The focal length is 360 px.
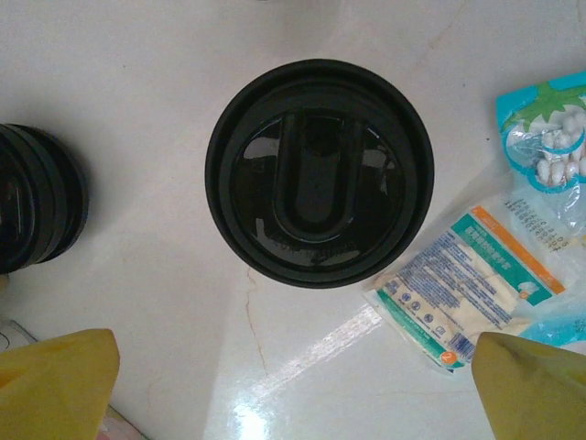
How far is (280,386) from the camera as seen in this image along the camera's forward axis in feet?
0.92

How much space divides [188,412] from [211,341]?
0.07 meters

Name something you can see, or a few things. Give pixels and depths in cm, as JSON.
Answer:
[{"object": "round black lid", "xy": [319, 174], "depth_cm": 12.3}]

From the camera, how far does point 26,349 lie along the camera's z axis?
0.257 feet

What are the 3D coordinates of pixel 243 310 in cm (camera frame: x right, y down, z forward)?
(-3.5, 6.6, 26.3)

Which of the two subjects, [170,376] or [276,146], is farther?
[170,376]

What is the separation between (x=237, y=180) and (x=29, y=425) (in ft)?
0.29

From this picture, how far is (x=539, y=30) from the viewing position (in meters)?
0.20

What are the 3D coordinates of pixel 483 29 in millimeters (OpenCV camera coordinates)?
(107, -106, 199)

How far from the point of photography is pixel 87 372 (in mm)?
82

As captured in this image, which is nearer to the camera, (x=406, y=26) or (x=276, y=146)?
(x=276, y=146)

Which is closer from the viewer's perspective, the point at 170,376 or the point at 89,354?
the point at 89,354

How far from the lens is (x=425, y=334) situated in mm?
241

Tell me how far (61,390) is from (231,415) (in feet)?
0.83

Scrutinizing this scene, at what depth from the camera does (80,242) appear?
0.851 feet

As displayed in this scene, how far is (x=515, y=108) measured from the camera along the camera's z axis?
0.652 ft

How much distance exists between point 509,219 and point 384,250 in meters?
0.13

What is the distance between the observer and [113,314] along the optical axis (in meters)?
0.28
